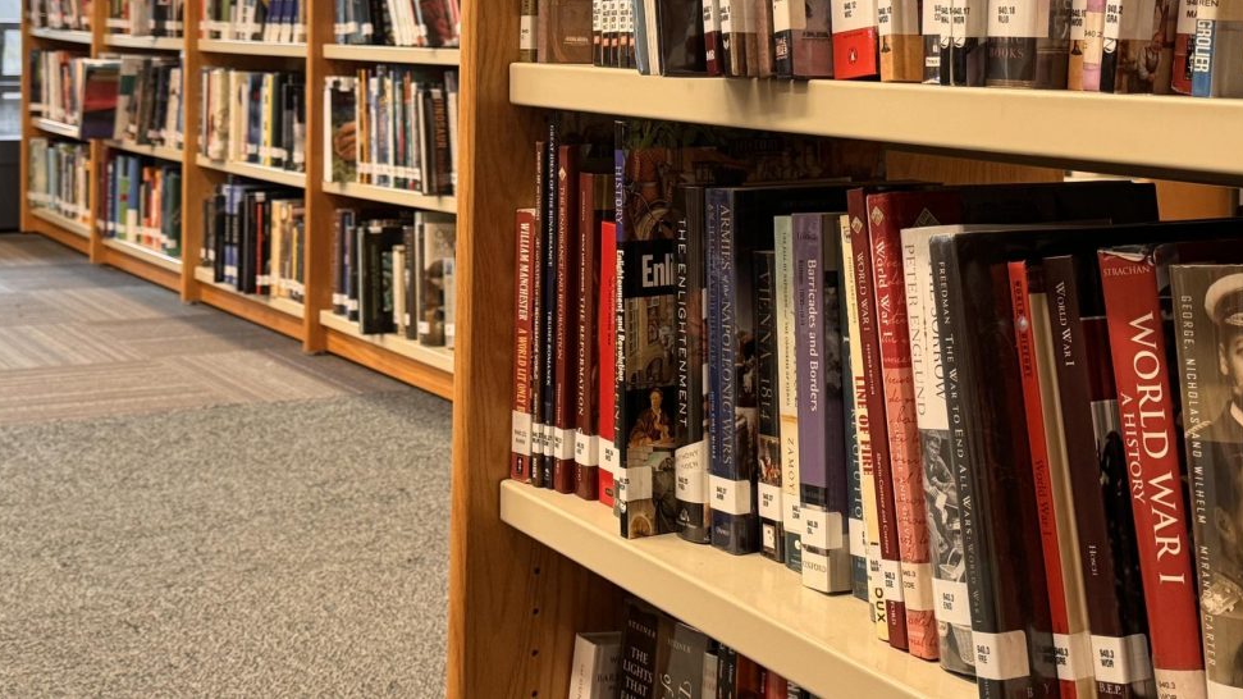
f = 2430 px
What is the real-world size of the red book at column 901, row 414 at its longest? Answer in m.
End to end, the red book at column 901, row 414 spans about 0.25 m.
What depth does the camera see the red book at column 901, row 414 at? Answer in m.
The range from the camera to the red book at column 901, row 414 is 1.30 m.
